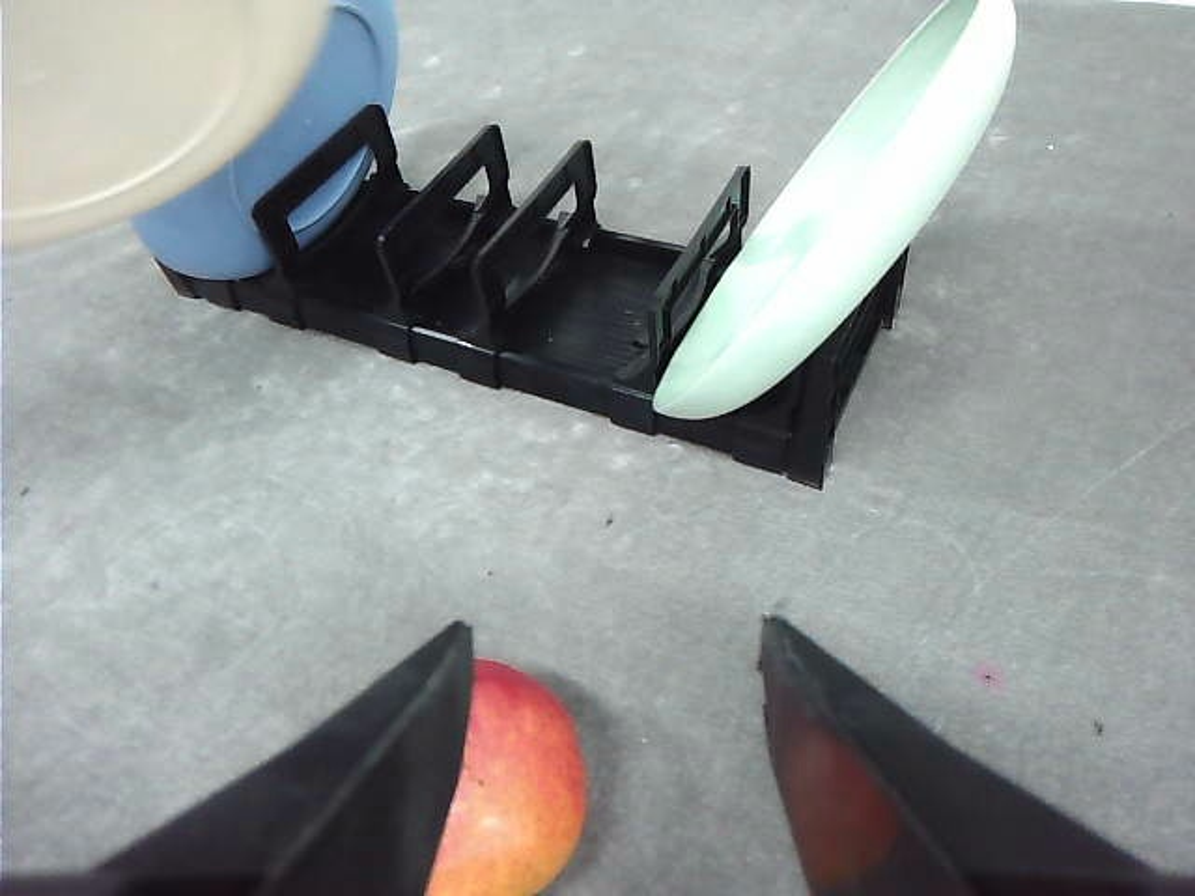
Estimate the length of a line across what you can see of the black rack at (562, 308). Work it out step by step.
Physical span ≈ 12.3 cm
Edge pixels: (500, 385), (573, 145)
Span in the image = √((573 - 500)² + (385 - 145)²) = 251 px
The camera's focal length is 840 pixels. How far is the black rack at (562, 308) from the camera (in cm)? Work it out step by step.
Depth = focal length · physical span / span in the image = 840 · 12.3 / 251 = 41.2 cm
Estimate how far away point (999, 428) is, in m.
0.37
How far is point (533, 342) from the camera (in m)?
0.43
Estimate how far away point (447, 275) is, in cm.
45.1
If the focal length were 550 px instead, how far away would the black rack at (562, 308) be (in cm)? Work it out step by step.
Depth = focal length · physical span / span in the image = 550 · 12.3 / 251 = 27.0 cm
